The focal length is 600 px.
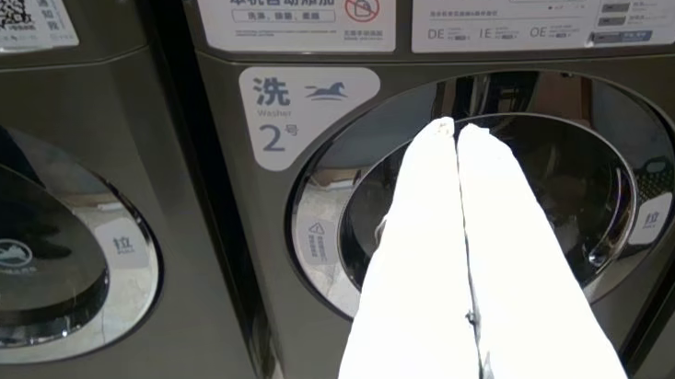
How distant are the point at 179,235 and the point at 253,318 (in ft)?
1.11

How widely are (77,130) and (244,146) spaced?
7.22 inches

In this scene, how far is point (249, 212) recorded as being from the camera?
0.82 m

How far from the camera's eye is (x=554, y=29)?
584mm

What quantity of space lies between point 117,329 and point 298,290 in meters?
0.29

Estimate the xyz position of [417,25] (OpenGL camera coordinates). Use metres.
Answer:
(0.079, 0.161, -0.586)

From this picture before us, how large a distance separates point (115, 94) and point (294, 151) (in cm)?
20.1

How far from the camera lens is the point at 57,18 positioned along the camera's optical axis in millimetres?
607

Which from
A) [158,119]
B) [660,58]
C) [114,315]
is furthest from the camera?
[114,315]

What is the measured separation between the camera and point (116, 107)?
69.0 centimetres

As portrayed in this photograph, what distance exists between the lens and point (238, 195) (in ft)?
2.65

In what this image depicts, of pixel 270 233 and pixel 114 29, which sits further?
pixel 270 233

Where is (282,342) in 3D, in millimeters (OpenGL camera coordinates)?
(-93, -265, -1064)

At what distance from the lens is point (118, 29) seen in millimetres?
632

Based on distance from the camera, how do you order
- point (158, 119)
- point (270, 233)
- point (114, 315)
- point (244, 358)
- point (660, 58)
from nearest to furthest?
point (660, 58)
point (158, 119)
point (270, 233)
point (114, 315)
point (244, 358)

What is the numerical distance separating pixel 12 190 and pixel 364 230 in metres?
0.44

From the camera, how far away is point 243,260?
105.3 centimetres

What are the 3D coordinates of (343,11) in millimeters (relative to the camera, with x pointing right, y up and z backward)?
(6, 171, -581)

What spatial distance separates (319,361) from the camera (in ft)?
3.54

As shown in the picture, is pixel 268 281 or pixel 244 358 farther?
pixel 244 358

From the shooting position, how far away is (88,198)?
789mm

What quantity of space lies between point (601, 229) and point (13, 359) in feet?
3.07

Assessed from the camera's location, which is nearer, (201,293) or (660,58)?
(660,58)
